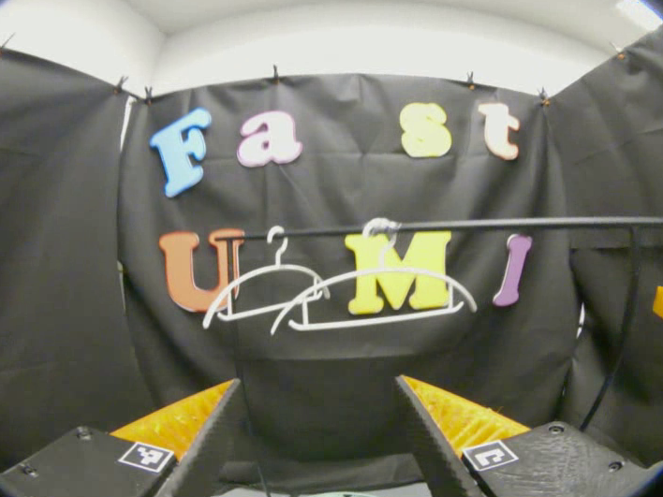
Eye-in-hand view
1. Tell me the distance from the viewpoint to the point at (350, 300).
approx. 92.3cm
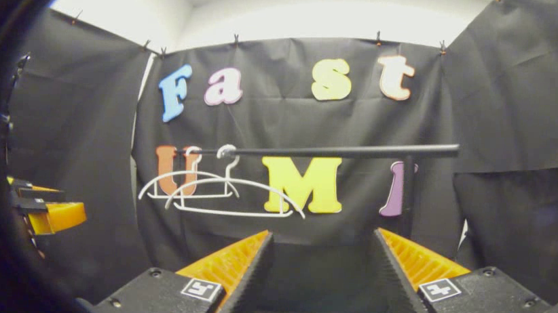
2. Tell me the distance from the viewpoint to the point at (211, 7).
approx. 147.2cm
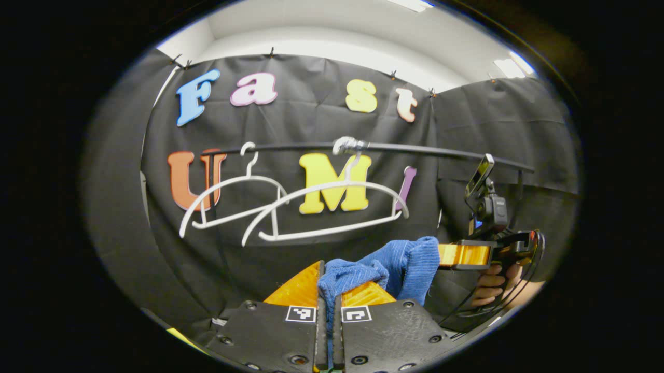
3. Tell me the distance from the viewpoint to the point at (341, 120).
approx. 72.6cm
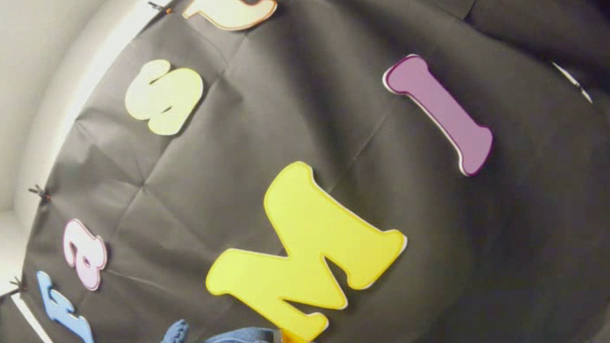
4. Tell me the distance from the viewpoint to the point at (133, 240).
approx. 57.5cm
